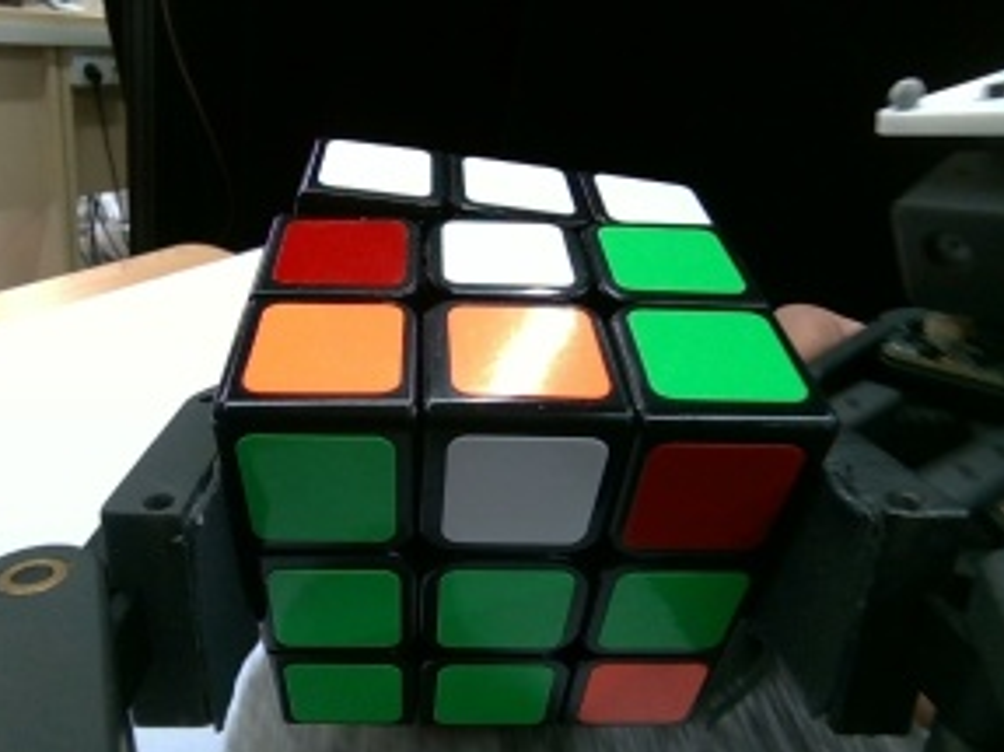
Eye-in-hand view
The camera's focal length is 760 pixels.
I'd like to know the width of the puzzle cube. (in meters) Number only. 0.063
The puzzle cube is how far from the camera (meters)? Number only. 0.080
